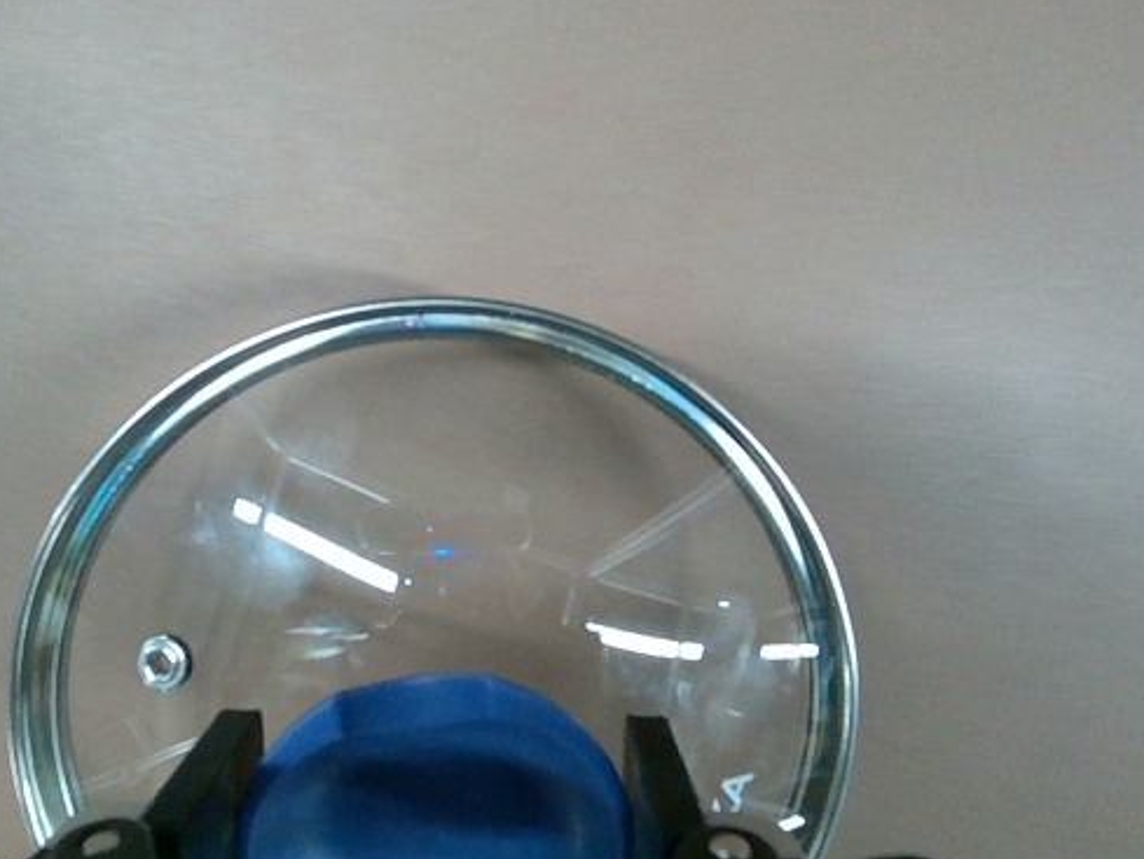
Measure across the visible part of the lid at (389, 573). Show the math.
Actual size: about 16.1 cm
Endpoints: (35, 565), (837, 585)
Size in pixels = sqrt((837 - 35)^2 + (585 - 565)^2) = 802 px
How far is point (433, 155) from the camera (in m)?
0.216
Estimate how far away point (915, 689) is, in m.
0.238
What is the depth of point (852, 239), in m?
0.219
